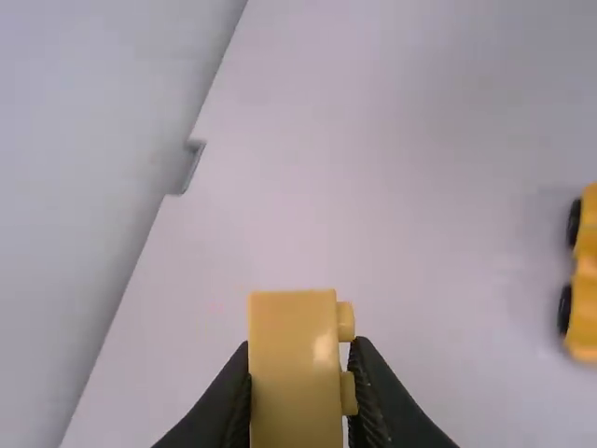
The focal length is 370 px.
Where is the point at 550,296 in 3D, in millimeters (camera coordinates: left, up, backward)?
(-138, -39, -204)

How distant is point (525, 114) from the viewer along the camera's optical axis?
0.245m

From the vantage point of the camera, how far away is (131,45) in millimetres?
363

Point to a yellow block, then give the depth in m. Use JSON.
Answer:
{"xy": [294, 374], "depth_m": 0.077}

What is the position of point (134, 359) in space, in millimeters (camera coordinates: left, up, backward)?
(161, -124, -338)

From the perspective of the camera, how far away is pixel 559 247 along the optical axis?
0.210 metres

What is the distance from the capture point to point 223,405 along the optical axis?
0.061 m

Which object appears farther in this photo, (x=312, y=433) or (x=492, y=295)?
(x=492, y=295)

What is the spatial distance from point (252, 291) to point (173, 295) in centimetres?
9.0

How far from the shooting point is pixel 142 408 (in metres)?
0.315

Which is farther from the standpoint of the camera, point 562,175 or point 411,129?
point 411,129

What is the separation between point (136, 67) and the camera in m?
0.370

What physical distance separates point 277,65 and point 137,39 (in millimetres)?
143

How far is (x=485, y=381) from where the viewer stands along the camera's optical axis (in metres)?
0.205

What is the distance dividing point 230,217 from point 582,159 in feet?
0.886

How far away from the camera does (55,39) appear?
31.0cm

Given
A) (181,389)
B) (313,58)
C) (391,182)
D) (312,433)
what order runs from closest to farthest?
(312,433) < (391,182) < (181,389) < (313,58)
